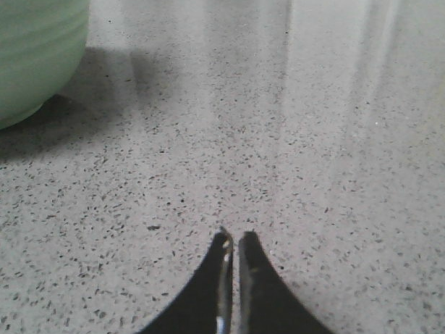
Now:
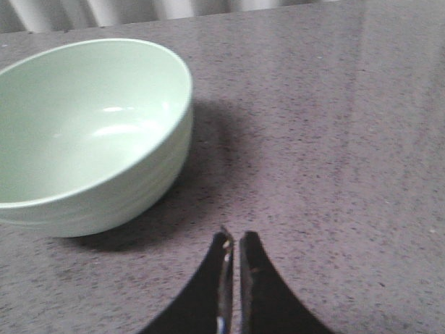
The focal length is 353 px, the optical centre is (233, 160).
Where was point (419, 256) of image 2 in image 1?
[344, 155]
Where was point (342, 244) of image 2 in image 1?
[260, 149]
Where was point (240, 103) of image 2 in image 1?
[158, 51]
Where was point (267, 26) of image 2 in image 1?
[195, 5]
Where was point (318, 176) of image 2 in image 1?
[237, 100]
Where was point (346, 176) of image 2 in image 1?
[268, 99]
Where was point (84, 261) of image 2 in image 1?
out of view
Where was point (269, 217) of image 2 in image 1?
[178, 131]
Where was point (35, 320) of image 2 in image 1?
out of view
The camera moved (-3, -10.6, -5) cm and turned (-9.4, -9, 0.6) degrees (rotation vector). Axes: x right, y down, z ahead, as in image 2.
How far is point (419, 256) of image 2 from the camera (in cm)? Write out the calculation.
In image 1: (344, 155)
Lens distortion: small
Without the rotation = (344, 155) rotated by (9.4, 9, -0.6) degrees = (411, 92)
Parallax in y = 92 - 256 = -164 px
Pixels from centre = 92 - 160 = -68 px
Depth = (focal length * move down - pixels from centre * move ahead) / parallax = (353 * (-10.6) - (-68) * (-5)) / (-164) = (-3741.8 - 340) / (-164) = -4081.8 / (-164) = 24.9 cm
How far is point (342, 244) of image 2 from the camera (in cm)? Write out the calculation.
In image 1: (260, 149)
Lens distortion: small
Without the rotation = (260, 149) rotated by (9.4, 9, -0.6) degrees = (318, 88)
Parallax in y = 88 - 244 = -156 px
Pixels from centre = 88 - 160 = -72 px
Depth = (focal length * move down - pixels from centre * move ahead) / parallax = (353 * (-10.6) - (-72) * (-5)) / (-156) = (-3741.8 - 360) / (-156) = -4101.8 / (-156) = 26.3 cm
